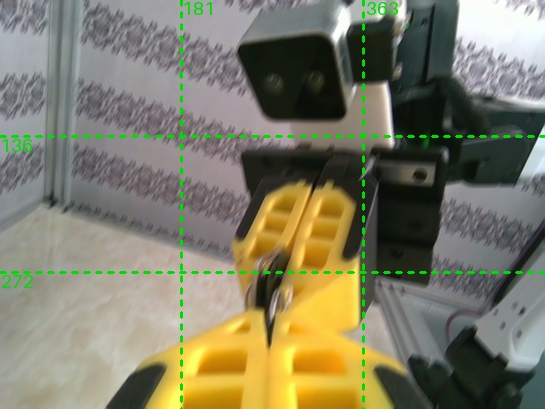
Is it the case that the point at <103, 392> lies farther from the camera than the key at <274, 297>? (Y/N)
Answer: Y
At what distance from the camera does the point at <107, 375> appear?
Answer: Somewhere near 395 mm.
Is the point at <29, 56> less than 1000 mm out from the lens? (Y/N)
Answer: Y
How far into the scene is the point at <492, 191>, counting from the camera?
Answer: 672 mm, roughly.
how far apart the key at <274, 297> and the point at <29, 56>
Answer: ~647 mm
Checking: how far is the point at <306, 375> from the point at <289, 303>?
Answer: Best guess: 55 mm.
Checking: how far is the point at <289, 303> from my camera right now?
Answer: Estimated at 116 mm.
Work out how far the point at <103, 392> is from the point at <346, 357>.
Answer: Roughly 411 mm.
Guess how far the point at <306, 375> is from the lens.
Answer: Somewhere near 61 mm.
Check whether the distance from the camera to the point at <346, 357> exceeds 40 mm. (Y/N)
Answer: Y
